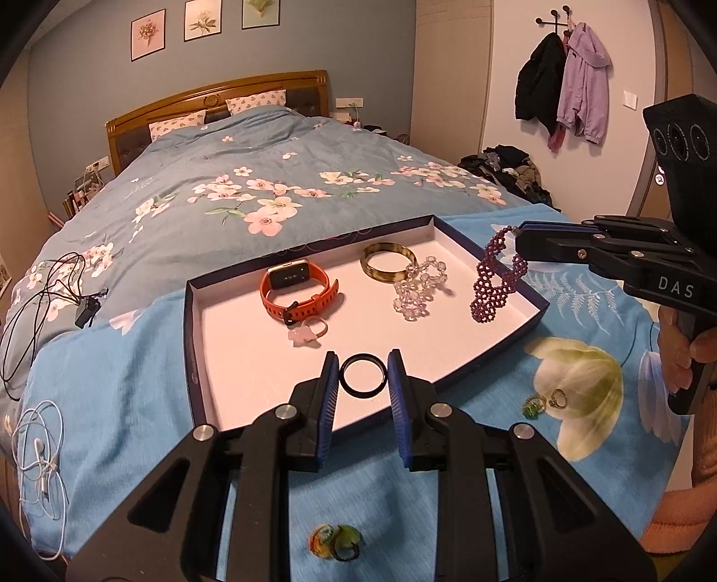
The z-distance from the camera to the spot at pixel column 400, row 125 is 231.9 cm.
The z-distance from the camera to the spot at pixel column 197, row 400 is 14.9 cm.
The z-distance from the camera to the spot at pixel column 332, row 180 is 79.3 cm.
The z-distance from the camera to the spot at pixel column 388, row 427 is 17.0 cm.
